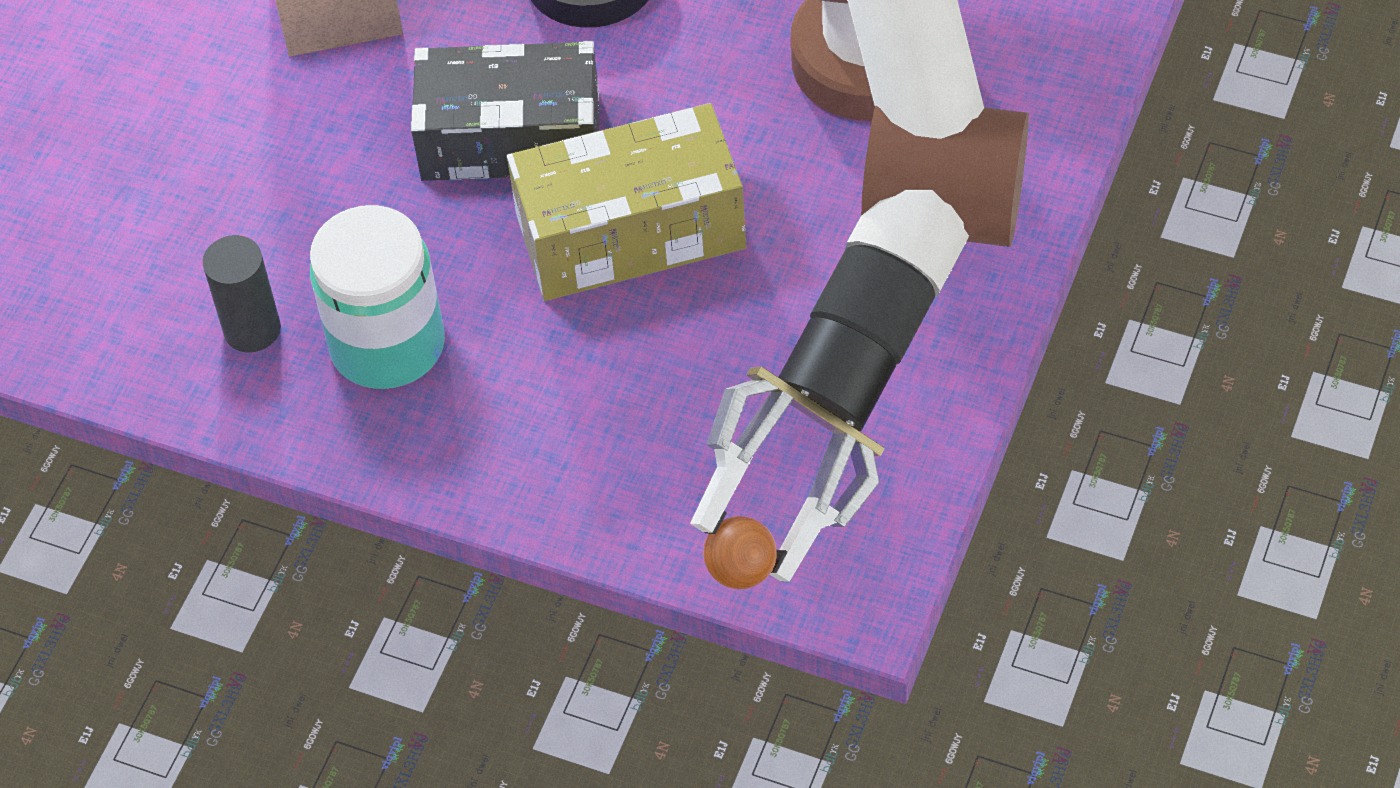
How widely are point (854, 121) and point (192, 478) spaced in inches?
40.88

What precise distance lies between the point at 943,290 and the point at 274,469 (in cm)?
45.0

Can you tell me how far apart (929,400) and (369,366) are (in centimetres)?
36.0

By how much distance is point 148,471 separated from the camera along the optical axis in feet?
9.874

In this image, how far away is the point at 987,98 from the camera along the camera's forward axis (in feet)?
7.184

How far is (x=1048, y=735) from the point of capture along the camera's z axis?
2.814m

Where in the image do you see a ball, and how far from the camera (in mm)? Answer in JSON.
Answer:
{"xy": [740, 553], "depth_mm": 1844}

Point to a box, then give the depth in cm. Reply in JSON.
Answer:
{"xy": [628, 201], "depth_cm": 206.8}

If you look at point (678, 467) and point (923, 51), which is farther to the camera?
point (678, 467)

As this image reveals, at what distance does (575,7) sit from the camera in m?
2.224

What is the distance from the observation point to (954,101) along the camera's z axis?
1885mm

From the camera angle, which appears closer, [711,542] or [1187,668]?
[711,542]

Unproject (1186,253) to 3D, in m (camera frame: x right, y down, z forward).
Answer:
(0.469, -0.136, 3.092)

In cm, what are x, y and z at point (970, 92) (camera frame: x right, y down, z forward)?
(16.0, -17.8, 189.2)

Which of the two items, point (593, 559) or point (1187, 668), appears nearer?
point (593, 559)

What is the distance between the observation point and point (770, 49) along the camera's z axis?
2222 mm

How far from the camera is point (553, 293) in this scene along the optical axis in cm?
210.8

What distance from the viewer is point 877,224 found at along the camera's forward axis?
1890 mm

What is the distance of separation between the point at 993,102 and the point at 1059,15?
0.090 metres
